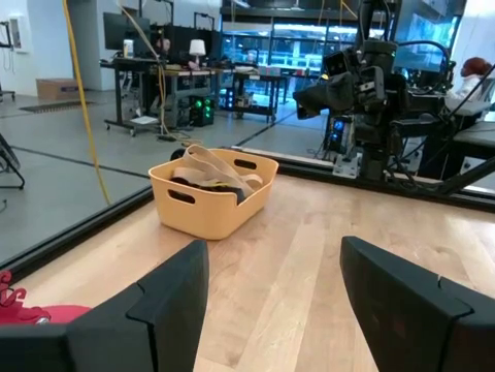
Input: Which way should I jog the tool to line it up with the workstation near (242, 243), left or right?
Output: Left
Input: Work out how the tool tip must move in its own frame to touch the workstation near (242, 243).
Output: 0.010 meters to the left / 0.173 meters down / 0.314 meters forward
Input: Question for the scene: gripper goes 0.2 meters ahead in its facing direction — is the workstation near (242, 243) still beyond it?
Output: Yes
